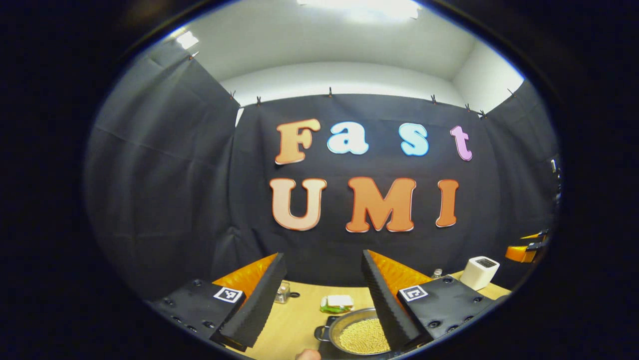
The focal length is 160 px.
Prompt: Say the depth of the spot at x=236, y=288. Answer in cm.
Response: 7.1cm

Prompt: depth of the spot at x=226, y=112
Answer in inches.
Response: 34.2in

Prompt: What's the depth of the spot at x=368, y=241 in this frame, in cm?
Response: 73.0cm

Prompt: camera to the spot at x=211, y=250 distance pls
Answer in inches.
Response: 24.4in

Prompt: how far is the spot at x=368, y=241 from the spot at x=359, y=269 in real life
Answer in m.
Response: 0.188m

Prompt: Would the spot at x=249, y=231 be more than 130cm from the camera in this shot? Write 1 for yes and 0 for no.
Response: 0

